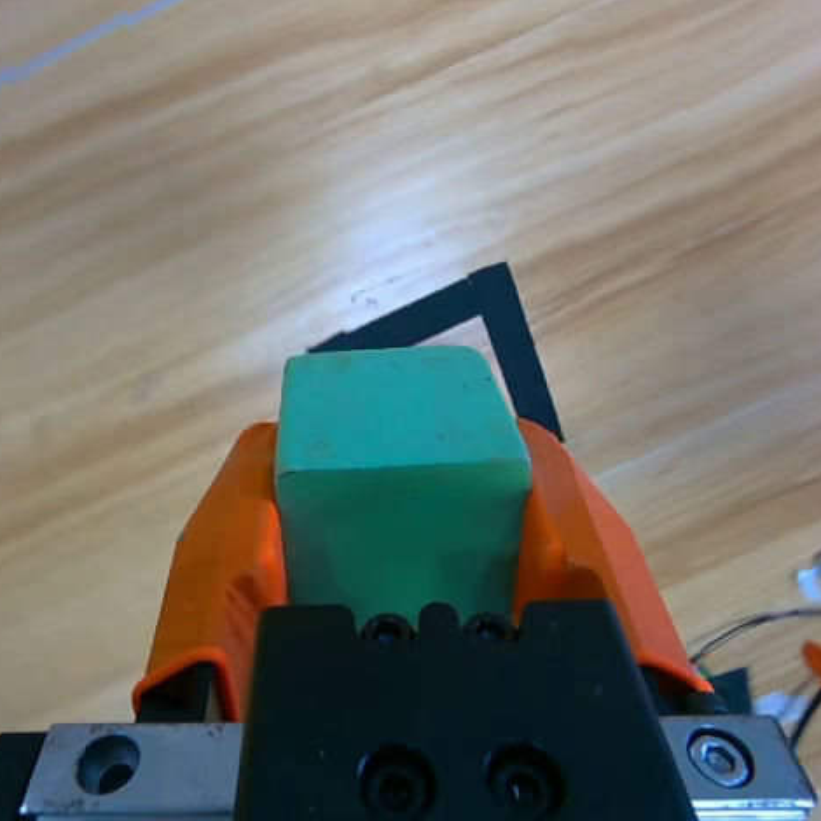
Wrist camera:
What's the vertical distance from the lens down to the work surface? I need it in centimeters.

31.5 cm.

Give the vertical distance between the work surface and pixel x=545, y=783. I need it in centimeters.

27.0 cm.

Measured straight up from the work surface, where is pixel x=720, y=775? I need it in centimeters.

26.6 cm.

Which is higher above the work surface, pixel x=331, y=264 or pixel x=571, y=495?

Pixel x=571, y=495.

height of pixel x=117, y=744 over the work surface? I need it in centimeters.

25.3 cm.

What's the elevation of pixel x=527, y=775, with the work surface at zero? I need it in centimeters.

26.9 cm.

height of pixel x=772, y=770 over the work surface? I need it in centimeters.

26.6 cm.

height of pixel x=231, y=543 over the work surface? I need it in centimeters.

22.3 cm.

